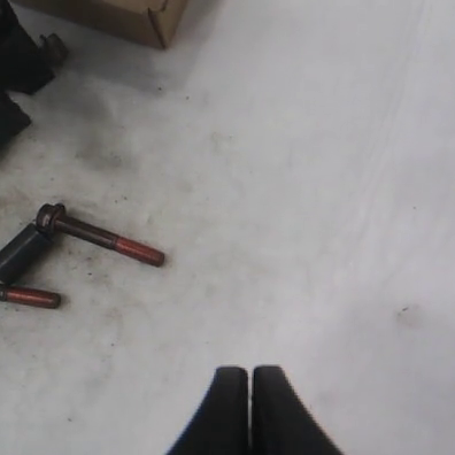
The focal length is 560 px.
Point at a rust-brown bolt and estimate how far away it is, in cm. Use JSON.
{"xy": [53, 218], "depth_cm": 31.8}
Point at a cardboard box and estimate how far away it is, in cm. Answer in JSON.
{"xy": [145, 22], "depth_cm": 32.1}
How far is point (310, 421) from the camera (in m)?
0.09
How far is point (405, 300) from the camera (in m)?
0.31
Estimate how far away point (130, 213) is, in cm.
33.1
